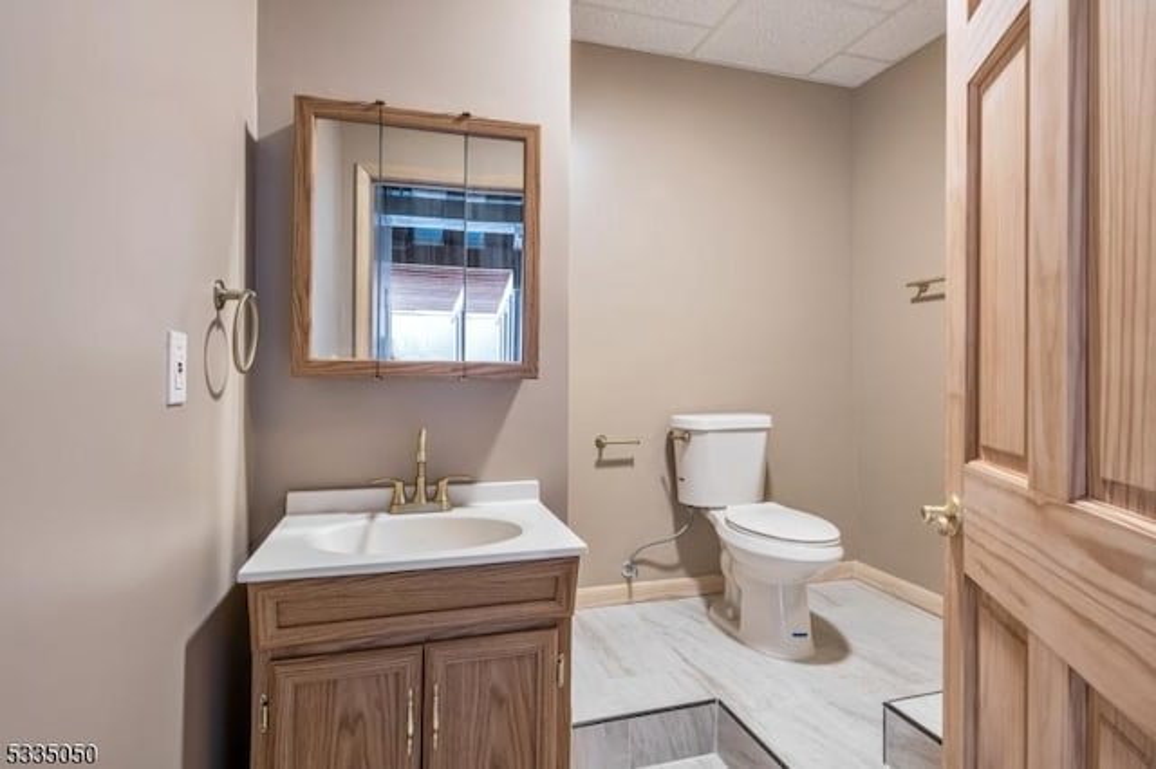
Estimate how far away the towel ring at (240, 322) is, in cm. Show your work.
Edge pixels: (233, 289), (246, 374)
Actual span ≈ 19.1 cm
Span in pixels = √((246 − 233)² + (374 − 289)²) = 86 px
Focal length ≈ 590 px
Distance = focal length × actual span ÷ span in pixels = 590 × 19.1 ÷ 86 = 131.0 cm
